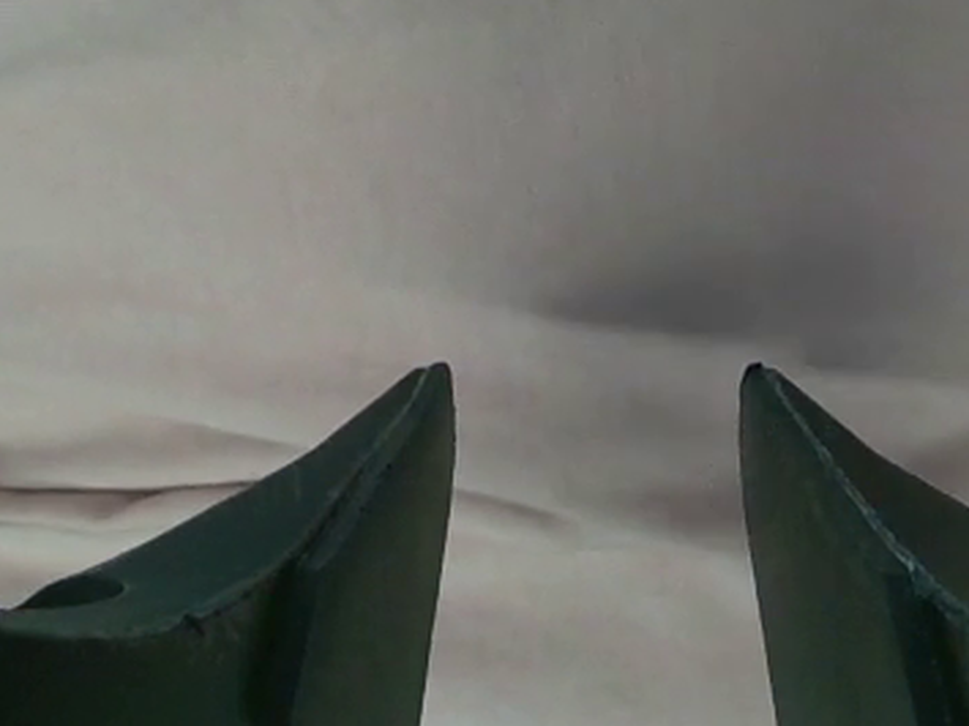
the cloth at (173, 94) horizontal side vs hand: left
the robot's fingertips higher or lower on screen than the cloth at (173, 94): lower
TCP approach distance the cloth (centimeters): 5
